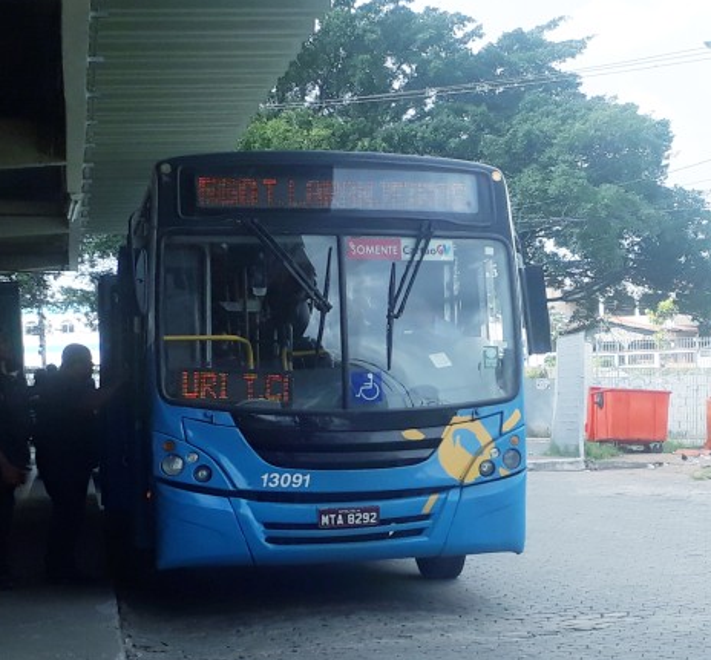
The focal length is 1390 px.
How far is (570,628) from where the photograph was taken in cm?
903

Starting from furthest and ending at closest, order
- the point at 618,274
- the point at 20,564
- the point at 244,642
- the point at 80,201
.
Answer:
the point at 618,274 > the point at 80,201 > the point at 20,564 > the point at 244,642

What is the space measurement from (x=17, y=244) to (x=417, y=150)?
9.55 m

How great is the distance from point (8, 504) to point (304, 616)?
2.62 metres

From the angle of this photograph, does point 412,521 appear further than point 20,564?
No

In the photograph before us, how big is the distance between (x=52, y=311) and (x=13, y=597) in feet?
102

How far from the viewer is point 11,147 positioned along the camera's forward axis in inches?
625

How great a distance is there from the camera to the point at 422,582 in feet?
36.4

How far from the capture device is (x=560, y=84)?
34236mm

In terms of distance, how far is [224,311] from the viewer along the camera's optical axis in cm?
952

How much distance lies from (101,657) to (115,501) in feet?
12.2

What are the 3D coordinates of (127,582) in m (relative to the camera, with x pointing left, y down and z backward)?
(1.85, 2.05, -11.19)

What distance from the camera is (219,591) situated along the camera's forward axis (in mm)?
10778

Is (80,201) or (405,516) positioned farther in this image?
(80,201)

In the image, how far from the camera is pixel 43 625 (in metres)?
8.97

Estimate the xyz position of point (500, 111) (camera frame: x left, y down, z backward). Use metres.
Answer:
(-3.49, -5.28, -33.57)

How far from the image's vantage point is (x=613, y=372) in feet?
108

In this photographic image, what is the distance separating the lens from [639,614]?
31.2 feet

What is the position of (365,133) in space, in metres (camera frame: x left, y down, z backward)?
(-0.22, -4.40, -31.16)

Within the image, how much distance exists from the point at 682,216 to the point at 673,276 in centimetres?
155

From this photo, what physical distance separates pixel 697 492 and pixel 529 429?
38.6 feet

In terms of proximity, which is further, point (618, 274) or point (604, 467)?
point (618, 274)

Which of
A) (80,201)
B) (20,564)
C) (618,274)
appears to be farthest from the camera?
(618,274)
